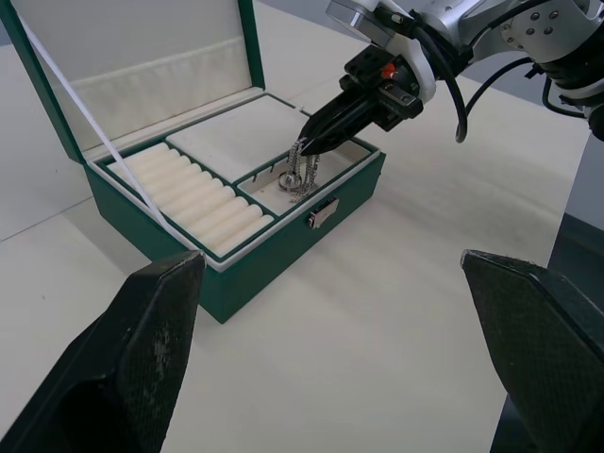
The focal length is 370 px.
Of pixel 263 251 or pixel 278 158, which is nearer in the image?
pixel 263 251

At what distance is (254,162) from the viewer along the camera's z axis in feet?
1.102

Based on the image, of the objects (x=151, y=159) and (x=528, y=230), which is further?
(x=528, y=230)

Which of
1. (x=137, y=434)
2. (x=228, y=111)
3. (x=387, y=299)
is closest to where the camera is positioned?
(x=137, y=434)

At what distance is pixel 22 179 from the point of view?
1.198 feet

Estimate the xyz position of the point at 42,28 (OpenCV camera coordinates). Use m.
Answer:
(-0.185, -0.139, 0.262)

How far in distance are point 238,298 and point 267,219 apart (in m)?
0.064

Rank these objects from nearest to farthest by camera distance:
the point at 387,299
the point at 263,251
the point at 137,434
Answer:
the point at 137,434, the point at 263,251, the point at 387,299

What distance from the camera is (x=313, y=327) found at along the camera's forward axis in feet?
0.937

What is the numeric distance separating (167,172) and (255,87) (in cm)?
18.3

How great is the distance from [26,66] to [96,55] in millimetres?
50

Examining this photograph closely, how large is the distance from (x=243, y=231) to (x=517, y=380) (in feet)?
0.724

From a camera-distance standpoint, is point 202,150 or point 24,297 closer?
point 24,297

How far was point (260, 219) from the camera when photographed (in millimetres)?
288

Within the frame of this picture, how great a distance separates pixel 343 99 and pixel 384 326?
0.616 ft

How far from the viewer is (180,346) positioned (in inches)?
3.19

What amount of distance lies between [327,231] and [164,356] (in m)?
0.290

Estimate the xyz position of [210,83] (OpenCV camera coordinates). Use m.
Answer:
(-0.097, -0.149, 0.392)

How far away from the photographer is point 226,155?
33.9 centimetres

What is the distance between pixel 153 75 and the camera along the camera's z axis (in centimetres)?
33.9

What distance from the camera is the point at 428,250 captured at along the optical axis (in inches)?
14.15

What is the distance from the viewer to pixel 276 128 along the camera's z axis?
0.379 m

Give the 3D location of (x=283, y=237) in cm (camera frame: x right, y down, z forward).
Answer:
(-1.5, 1.0, 28.4)
